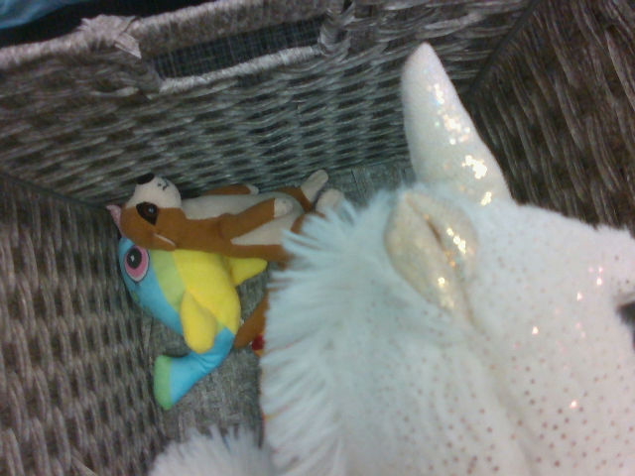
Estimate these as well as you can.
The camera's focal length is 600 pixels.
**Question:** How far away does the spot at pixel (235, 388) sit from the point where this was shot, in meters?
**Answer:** About 0.467 m

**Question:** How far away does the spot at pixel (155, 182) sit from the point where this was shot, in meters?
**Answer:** About 0.383 m

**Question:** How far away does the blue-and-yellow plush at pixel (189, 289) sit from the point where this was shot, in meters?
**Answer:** About 0.400 m

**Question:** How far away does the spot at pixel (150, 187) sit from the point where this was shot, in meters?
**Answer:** About 0.382 m

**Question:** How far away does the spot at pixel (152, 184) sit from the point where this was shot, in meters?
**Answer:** About 0.383 m

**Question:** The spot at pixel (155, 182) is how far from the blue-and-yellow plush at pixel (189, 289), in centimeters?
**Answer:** About 7.3 cm

